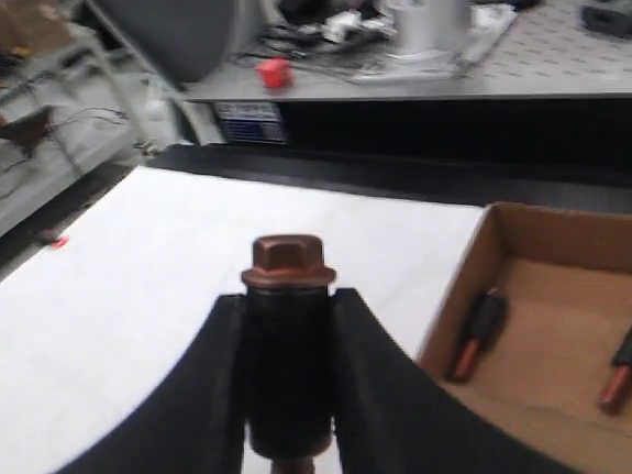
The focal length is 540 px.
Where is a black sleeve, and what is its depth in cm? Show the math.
Location: (286, 368)
Edges: (246, 354), (331, 354)
Size in the image = 331 - 246 = 85 px
True size: about 1.7 cm
Distance = focal length * true size / size in the image = 540 * 1.7 / 85 = 10.8 cm
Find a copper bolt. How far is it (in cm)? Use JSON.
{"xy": [288, 257], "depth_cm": 10.7}
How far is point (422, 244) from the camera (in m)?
0.447
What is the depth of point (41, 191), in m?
2.205
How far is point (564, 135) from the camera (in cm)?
48.8
